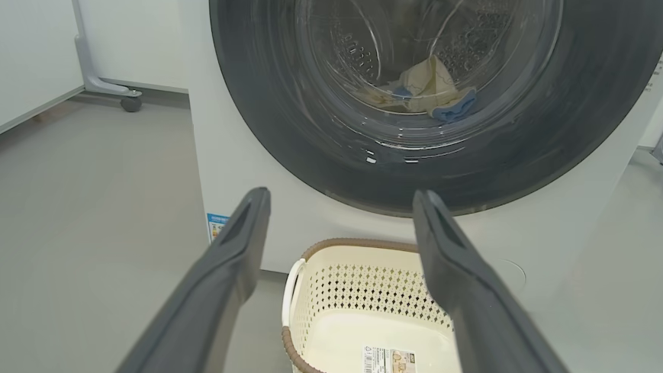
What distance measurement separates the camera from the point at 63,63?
108.4cm

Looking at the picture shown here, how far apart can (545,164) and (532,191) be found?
3.7 centimetres

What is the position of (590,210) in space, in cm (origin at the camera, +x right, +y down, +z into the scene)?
(35.4, 3.3, 49.8)

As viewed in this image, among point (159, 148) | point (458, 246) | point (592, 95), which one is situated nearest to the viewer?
point (458, 246)

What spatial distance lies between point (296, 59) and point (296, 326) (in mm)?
352

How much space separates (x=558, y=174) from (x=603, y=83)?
0.372 feet

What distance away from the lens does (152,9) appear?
3.355 ft

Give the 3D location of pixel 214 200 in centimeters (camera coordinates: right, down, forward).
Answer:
(-18.5, 2.2, 60.2)

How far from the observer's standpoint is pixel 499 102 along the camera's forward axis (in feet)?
1.473

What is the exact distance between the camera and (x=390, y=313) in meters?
0.634

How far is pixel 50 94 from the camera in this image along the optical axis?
107.5 cm

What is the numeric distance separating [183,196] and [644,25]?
2.815 ft

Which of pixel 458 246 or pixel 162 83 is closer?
pixel 458 246

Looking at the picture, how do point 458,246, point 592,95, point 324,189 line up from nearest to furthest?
point 458,246
point 592,95
point 324,189

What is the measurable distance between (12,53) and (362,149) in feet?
3.373

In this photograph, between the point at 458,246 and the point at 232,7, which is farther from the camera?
the point at 232,7

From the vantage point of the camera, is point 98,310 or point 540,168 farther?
point 98,310

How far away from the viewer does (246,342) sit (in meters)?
0.596

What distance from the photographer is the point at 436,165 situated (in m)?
0.476

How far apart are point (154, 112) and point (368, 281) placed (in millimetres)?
961

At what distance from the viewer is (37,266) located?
2.262ft

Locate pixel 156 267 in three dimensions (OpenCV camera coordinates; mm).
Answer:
(-320, 147, 704)

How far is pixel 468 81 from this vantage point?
47.8 centimetres
